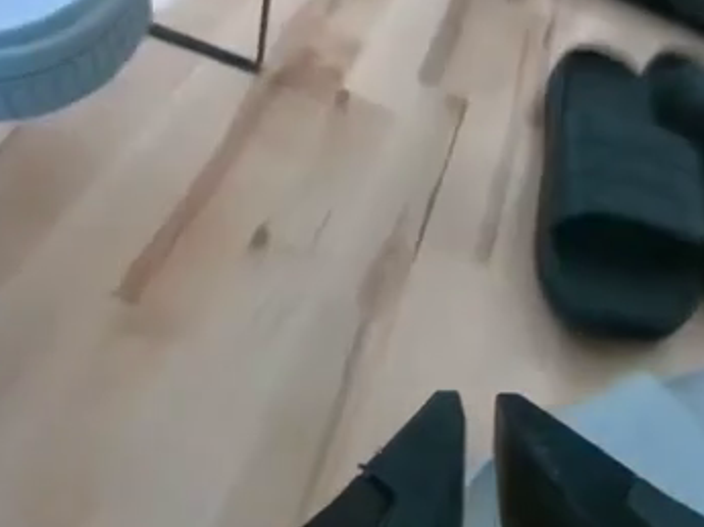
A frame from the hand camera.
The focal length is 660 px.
Q: Sorting the image centre and the slanted black slide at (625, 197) by x descending, which comes first, the object or the centre?
A: the object
Q: Which side edge of the image, left or right, would the slanted black slide reach first if pushed sideways along the shortest route out?
A: right
